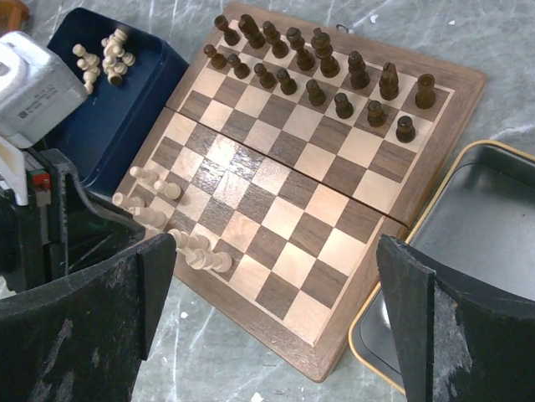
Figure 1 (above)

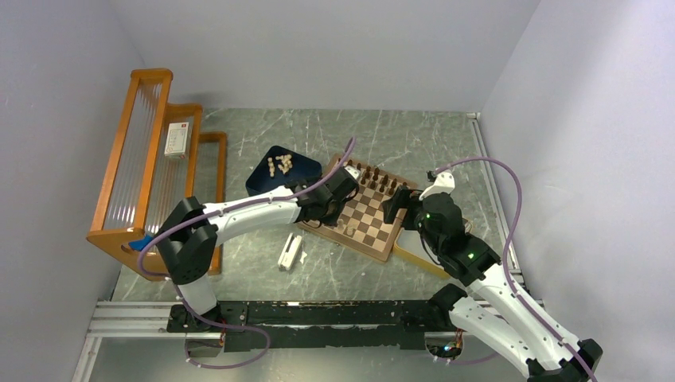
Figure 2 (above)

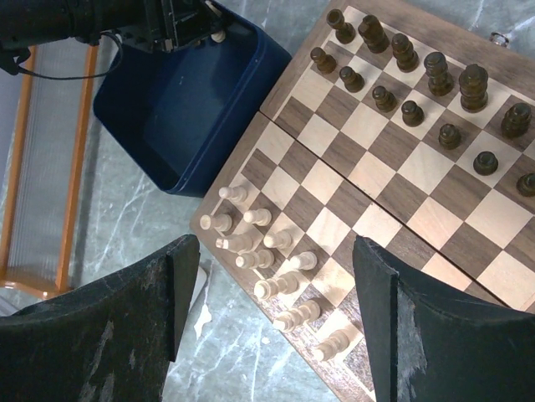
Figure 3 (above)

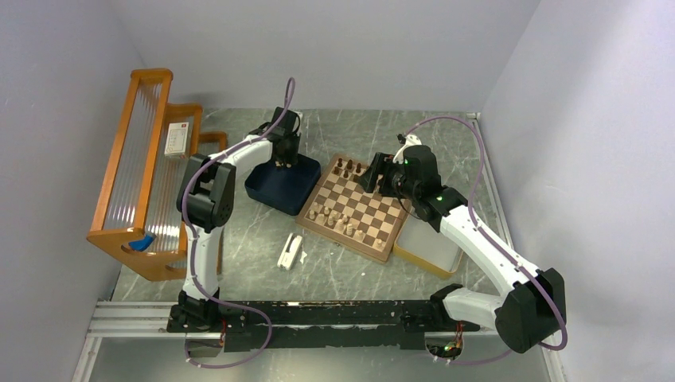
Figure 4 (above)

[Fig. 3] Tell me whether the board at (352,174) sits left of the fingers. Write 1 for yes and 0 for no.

0

